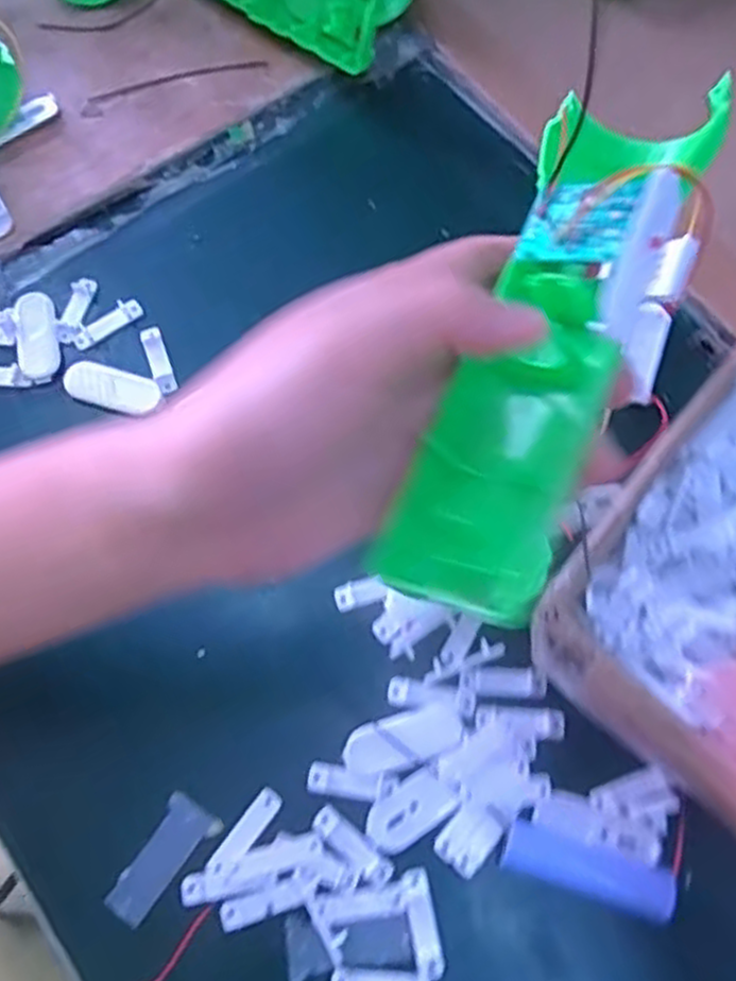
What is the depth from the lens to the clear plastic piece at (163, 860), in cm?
32.6
